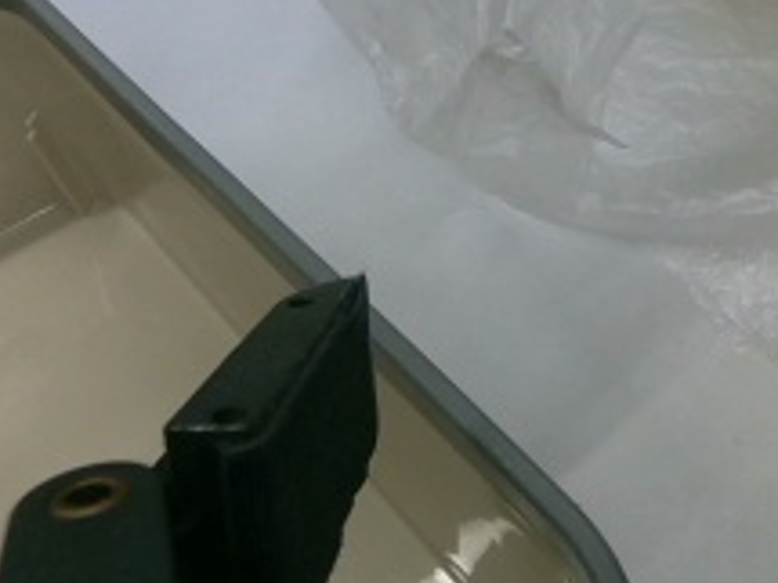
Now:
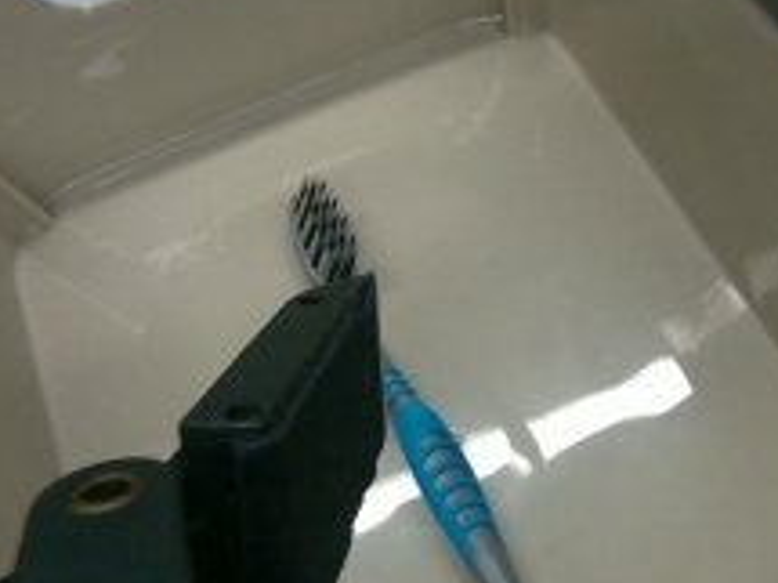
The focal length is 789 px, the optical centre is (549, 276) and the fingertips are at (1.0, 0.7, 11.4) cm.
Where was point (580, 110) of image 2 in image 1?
[155, 268]
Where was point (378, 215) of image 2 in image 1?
out of view
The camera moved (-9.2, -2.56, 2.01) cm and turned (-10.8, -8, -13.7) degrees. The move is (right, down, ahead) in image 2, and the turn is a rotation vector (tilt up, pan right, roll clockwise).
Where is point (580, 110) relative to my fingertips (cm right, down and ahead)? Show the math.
Same point in image 1: (155, 268)
Lens distortion: small
Corrected for the turn = (155, 268) rotated by (10.8, 8, 13.7) degrees = (304, 44)
Disparity in x = 304 - 580 = -276 px
Pixels from centre = 304 - 549 = -245 px
Depth = (focal length * move right - pixels from centre * move ahead) / disparity = (789 * (-9.2) - (-245) * 2.01) / (-276) = (-7258.8 - (-492.45)) / (-276) = -6766.35 / (-276) = 24.5 cm
Right of the camera = (x - centre x) * depth / focal length = (580 - 549) * 24.5 / 789 = 1.0 cm
Down from the camera = (y - centre y) * depth / focal length = (110 - 276) * 24.5 / 789 = -5.2 cm
Offset = (right, down, depth) - fingertips = (1.0, -5.2, 24.5) - (1.0, 0.7, 11.4) = (0.0, -5.9, 13.1) cm
Between the fingers? no
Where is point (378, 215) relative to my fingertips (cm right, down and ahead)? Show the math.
Same point in image 1: out of view, so can't triangulate
Depth ≈ 22.3 cm
Right of the camera = (x - centre x) * depth / focal length = (378 - 549) * 22.3 / 789 = -4.8 cm
Down from the camera = (y - centre y) * depth / focal length = (215 - 276) * 22.3 / 789 = -1.7 cm
Offset = (right, down, depth) - fingertips = (-4.8, -1.7, 22.3) - (1.0, 0.7, 11.4) = (-5.8, -2.4, 10.9) cm
Between the fingers? no
